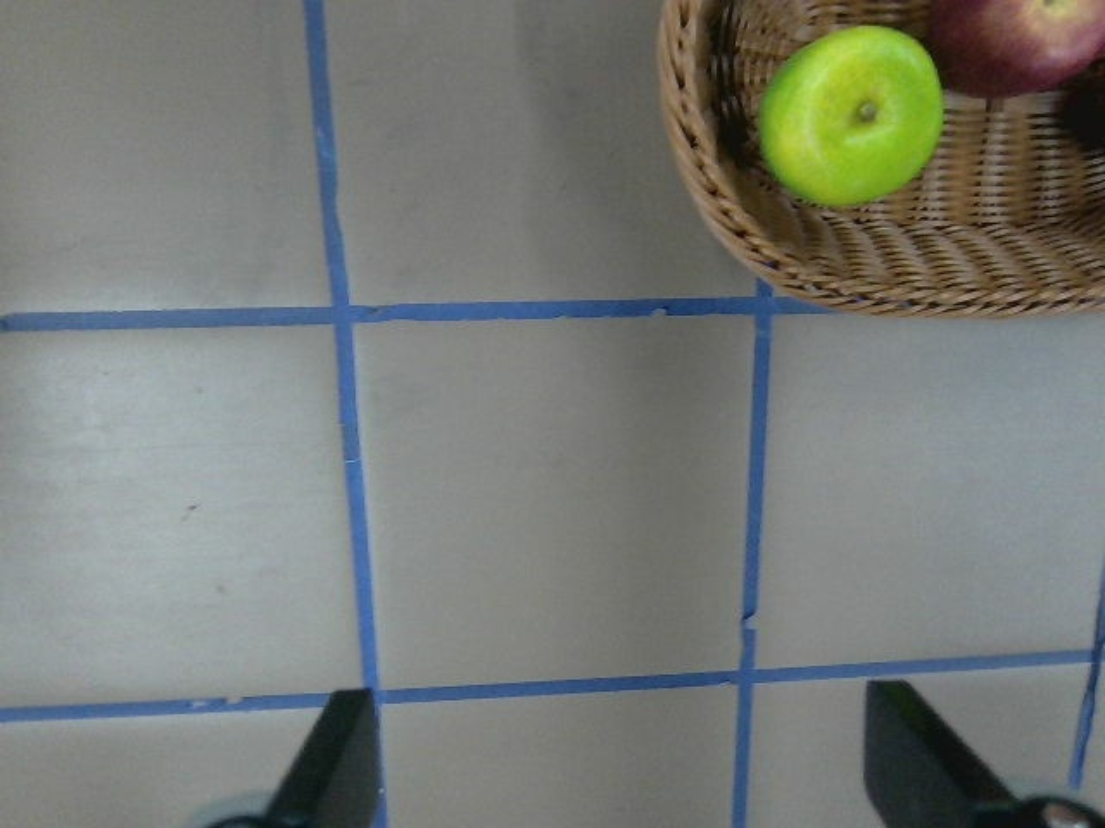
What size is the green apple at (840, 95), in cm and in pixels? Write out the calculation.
Physical size ≈ 7.5 cm
Edge pixels: (814, 42), (889, 192)
Size in the image = √((889 - 814)² + (192 - 42)²) = 168 px
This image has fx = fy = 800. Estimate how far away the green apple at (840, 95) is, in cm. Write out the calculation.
Distance = focal length · physical size / size in the image = 800 · 7.5 / 168 = 35.7 cm
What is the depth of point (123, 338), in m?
0.43
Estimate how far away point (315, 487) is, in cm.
46.0
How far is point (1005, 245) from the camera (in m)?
0.43
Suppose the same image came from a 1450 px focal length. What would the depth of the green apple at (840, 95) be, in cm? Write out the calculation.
Distance = focal length · physical size / size in the image = 1450 · 7.5 / 168 = 64.7 cm
